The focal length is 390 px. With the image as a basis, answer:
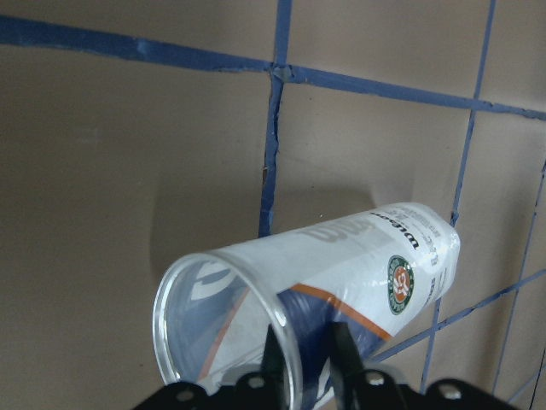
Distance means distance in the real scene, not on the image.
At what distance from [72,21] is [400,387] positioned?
0.585ft

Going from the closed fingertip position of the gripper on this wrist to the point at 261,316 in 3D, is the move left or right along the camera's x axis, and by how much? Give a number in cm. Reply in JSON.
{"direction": "left", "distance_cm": 2.0}

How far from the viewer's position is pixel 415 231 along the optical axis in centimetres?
23.5

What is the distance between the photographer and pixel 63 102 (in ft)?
0.537

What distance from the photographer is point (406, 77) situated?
0.302 m

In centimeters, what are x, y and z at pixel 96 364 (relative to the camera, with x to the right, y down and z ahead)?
(-9.1, 8.1, 19.9)

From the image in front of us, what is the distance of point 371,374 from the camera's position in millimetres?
115

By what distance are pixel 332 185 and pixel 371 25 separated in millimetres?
111

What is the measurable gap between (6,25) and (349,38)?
0.189 m

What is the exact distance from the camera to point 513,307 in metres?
0.587

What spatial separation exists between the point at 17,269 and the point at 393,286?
0.564ft

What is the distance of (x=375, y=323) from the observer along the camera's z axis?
183 mm

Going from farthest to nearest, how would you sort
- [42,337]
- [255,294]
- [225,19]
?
1. [225,19]
2. [42,337]
3. [255,294]

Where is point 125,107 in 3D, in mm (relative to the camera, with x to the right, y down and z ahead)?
(-69, -44, 180)

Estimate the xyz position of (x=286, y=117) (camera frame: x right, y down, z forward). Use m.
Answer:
(0.006, -0.052, 0.238)

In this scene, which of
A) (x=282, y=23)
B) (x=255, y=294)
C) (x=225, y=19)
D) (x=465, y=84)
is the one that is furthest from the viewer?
(x=465, y=84)

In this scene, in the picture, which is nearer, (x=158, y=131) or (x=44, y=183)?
(x=44, y=183)

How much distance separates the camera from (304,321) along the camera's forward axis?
0.489 ft

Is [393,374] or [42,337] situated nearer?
[393,374]

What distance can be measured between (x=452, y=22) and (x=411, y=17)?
0.189 ft

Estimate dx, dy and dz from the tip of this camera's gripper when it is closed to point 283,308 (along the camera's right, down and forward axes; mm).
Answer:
(-9, -20, -15)

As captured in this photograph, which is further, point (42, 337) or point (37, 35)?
point (42, 337)

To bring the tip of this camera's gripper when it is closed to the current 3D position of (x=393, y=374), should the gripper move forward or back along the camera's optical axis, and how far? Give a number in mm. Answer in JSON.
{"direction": "back", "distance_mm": 37}

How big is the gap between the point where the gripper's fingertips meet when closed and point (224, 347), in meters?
0.050

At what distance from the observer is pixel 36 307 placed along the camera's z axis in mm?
175

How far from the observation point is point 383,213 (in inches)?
9.55

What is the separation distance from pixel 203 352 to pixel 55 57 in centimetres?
14.5
